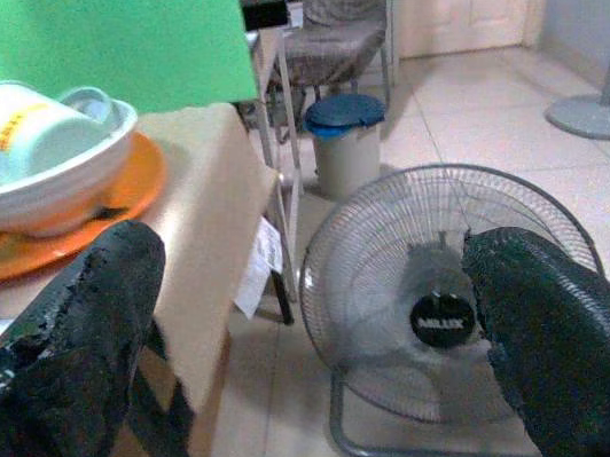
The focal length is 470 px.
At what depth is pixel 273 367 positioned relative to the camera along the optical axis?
1018mm

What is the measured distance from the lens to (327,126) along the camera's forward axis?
4.259 ft

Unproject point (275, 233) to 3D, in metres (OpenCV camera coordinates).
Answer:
(-0.036, 0.006, 0.566)

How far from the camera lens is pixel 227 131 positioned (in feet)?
1.602

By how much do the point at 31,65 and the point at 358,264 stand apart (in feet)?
1.701

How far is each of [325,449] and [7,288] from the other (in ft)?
2.370

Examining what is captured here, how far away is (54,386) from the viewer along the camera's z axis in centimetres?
5.9

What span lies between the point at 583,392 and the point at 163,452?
431 millimetres

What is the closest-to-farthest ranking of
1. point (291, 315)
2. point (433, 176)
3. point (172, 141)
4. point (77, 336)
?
point (77, 336), point (172, 141), point (433, 176), point (291, 315)

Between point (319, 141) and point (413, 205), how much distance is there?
693 mm

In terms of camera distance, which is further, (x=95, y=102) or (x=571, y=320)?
(x=95, y=102)

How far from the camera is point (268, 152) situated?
899mm

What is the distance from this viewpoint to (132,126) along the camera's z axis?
330 millimetres

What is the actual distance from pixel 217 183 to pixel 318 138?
950mm

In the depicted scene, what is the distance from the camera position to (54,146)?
0.303 m

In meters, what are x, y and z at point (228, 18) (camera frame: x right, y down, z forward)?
(-0.082, -0.223, 0.482)

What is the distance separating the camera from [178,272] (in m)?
0.325

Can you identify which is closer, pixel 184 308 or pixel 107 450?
pixel 107 450

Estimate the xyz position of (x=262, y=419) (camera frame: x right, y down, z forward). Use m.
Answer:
(-0.087, 0.379, 0.932)

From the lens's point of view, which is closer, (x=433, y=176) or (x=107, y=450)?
(x=107, y=450)

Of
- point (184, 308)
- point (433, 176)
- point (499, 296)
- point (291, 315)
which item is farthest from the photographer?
point (291, 315)

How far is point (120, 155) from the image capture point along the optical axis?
319 mm

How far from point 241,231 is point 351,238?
300mm
